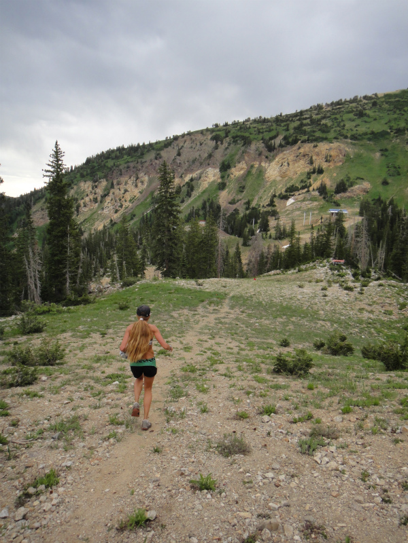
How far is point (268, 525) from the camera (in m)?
3.90
